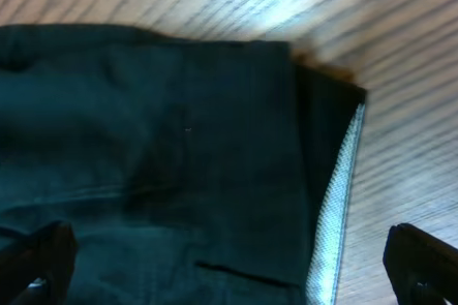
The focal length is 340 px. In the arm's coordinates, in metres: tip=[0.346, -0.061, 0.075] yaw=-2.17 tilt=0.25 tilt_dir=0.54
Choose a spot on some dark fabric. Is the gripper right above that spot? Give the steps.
Dark fabric: pixel (125, 130)
Where the gripper would land: (266, 135)
Error right in the picture ~ -0.080 m
Error up in the picture ~ -0.005 m
Picture right, in the arm's axes = (cos(yaw), sin(yaw)) = (cos(-2.17), sin(-2.17)) = (-0.564, -0.826)
Picture up, in the arm's axes = (-sin(yaw), cos(yaw)) = (0.826, -0.564)
Move = error right * picture right + error up * picture up = -0.080 * (-0.564, -0.826) + (-0.005) * (0.826, -0.564) = (0.041, 0.069) m
New position = tip + move = (0.346, -0.061) + (0.041, 0.069) = (0.387, 0.008) m
Length of the move = sqrt(0.041**2 + 0.069**2) = 0.080 m
Lined up (within 0.02 m)? 0.080 >= 0.02, so no
